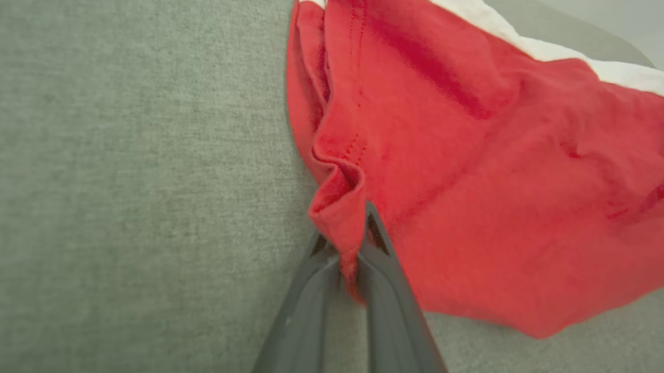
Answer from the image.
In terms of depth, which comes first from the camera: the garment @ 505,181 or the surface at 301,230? the surface at 301,230
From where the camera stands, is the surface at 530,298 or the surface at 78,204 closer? the surface at 78,204
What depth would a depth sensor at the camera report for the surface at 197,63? approximately 10.2 cm
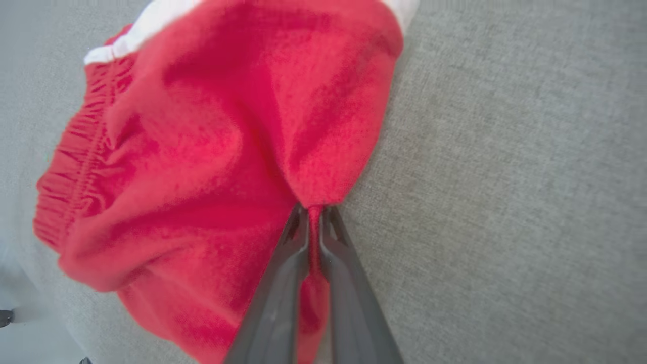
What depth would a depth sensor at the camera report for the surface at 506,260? approximately 9.3 cm
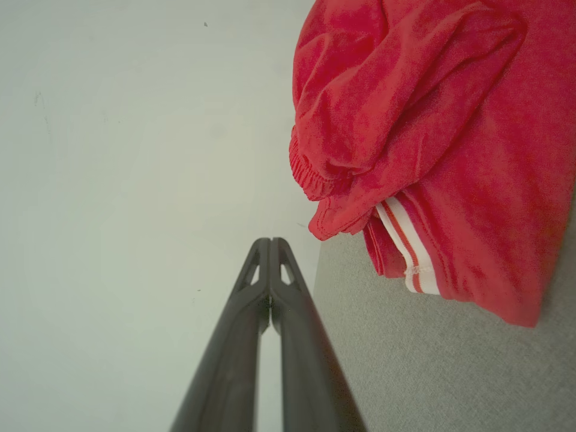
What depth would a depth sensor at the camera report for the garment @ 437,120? approximately 12.8 cm
